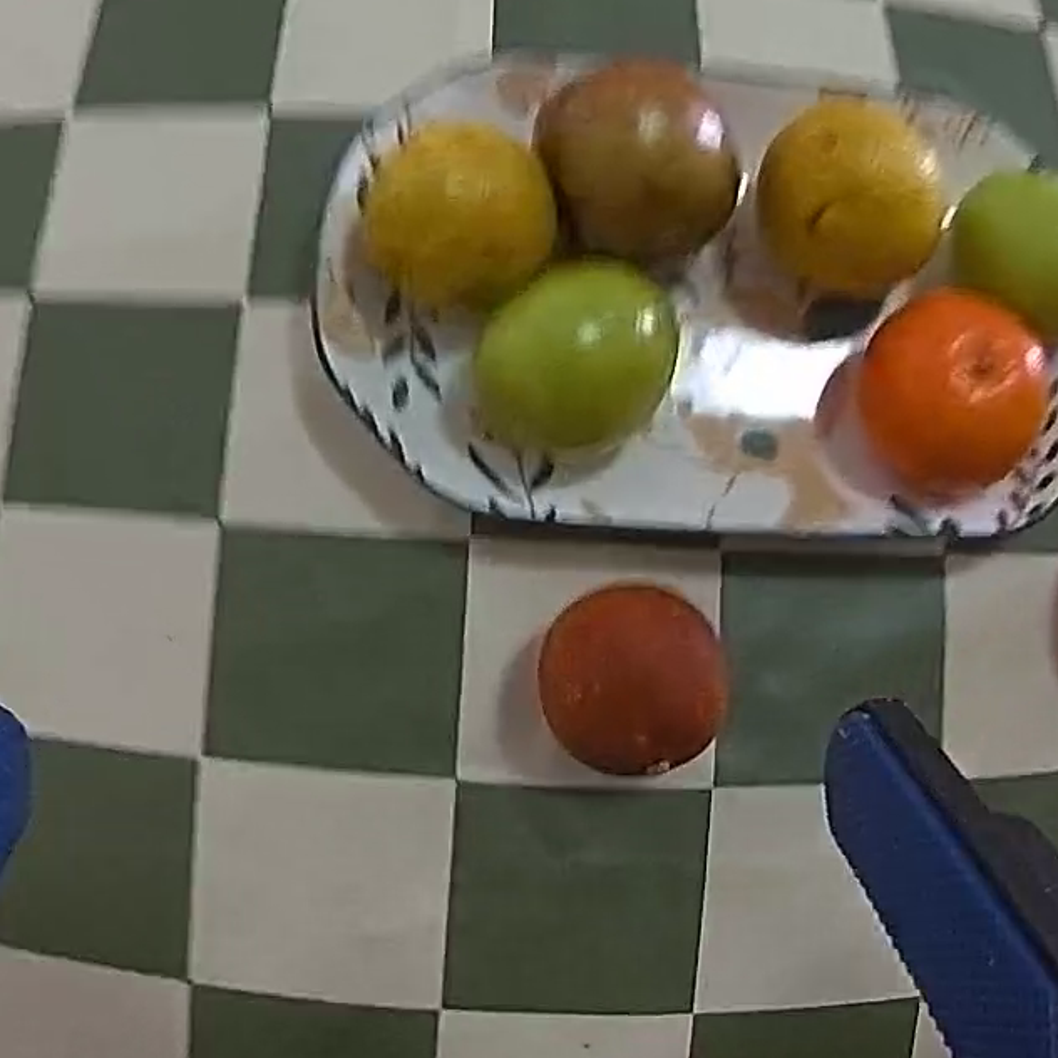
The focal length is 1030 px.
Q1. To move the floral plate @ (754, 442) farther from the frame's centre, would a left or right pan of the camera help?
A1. left

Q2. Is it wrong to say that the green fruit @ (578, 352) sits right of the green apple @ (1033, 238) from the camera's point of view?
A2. yes

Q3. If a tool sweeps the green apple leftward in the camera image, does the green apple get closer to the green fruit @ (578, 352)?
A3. yes

